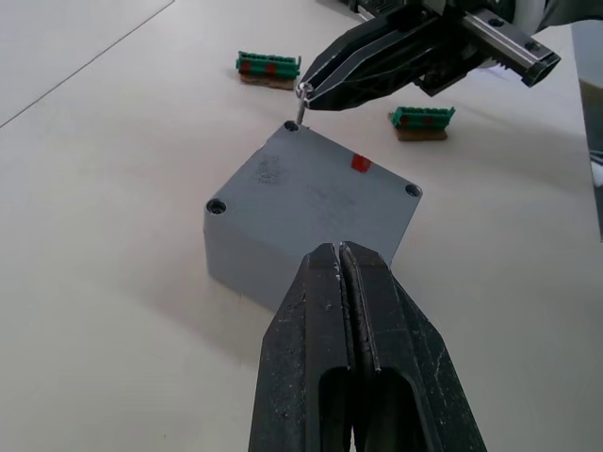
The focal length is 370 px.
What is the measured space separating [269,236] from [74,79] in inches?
8.53

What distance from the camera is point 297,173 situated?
168 mm

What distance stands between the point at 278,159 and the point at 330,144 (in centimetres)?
2.6

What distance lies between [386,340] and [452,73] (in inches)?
6.06

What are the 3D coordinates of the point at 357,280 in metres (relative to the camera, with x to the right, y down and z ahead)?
(0.011, 0.011, 0.072)

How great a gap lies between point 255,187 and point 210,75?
176mm

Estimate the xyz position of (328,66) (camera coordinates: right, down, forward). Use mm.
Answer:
(11, -70, 161)

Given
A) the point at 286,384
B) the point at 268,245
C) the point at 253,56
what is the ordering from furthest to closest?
1. the point at 253,56
2. the point at 268,245
3. the point at 286,384

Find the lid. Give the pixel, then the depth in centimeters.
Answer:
(317, 189), 16.7 centimeters

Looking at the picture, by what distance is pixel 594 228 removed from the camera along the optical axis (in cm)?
27.4

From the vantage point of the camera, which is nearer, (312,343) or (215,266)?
(312,343)

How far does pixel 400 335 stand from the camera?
0.202ft

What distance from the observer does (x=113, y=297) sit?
18.0 cm

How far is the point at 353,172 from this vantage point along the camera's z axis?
0.572 feet

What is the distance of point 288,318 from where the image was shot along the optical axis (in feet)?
0.222

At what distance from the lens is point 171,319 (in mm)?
180

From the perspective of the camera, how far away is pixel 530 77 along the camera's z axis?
14.2 centimetres

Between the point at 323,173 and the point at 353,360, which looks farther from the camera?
the point at 323,173
